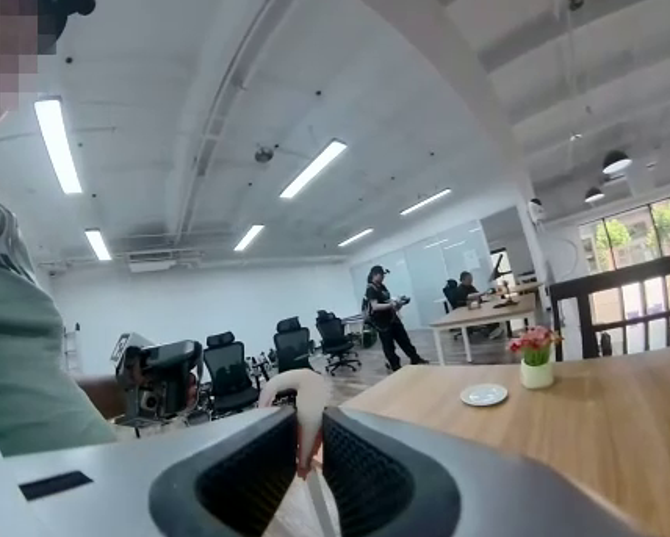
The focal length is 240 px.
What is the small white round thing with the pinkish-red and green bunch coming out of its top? It is a small white pot holding pinkish-red flowers with green leaves.
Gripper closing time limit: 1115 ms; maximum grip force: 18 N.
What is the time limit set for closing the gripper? 1115 ms
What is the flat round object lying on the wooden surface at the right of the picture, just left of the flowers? A white plate.
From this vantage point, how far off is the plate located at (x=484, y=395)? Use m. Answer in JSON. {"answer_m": 0.66}
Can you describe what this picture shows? A gripper's dark jaws hold a pale, curved object beside a wooden table with a plate and flowers, in a bright office with chairs and people in the background.
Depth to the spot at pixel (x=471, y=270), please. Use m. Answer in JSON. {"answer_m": 5.09}
